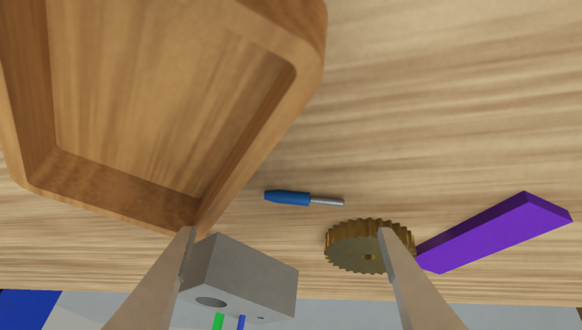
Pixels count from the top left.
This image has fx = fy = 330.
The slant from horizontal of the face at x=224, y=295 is 2°.
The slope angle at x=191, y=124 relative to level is 0°.
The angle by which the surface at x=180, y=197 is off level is 90°.
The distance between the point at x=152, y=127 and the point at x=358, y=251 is 13.1 cm.
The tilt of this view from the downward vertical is 51°.
